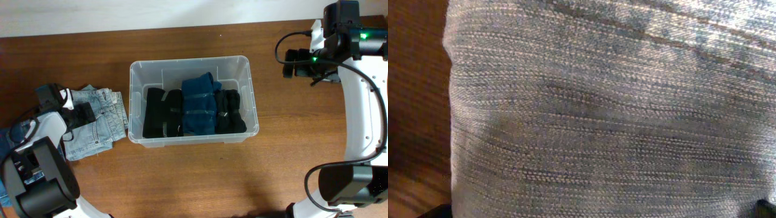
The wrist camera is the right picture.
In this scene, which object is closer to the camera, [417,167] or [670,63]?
[670,63]

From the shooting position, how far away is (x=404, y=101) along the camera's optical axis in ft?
0.40

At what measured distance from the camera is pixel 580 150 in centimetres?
6.9

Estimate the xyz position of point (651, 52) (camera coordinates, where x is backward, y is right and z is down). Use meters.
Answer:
(-0.062, 0.015, -0.012)

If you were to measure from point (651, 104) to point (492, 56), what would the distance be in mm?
36

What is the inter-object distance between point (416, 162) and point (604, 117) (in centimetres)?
8.7

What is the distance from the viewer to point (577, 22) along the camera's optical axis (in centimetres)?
6.2

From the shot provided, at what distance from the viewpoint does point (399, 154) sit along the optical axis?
11.9 cm

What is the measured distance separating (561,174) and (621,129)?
17 millimetres

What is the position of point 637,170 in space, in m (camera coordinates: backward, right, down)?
(-0.070, 0.013, 0.014)

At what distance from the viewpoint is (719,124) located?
6.8 cm

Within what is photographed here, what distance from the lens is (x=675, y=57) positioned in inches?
2.47

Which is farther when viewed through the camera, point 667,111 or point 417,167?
point 417,167

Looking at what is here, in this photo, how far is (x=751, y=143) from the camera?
0.07m

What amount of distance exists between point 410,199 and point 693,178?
0.10 metres

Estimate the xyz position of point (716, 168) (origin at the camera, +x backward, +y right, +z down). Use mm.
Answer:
(-71, 33, 14)

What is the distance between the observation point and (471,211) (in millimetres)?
76

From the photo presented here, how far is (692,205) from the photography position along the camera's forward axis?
72 millimetres

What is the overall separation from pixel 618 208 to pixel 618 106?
0.03 metres

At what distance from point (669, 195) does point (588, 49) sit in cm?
4.0

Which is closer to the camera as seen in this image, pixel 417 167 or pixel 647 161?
pixel 647 161
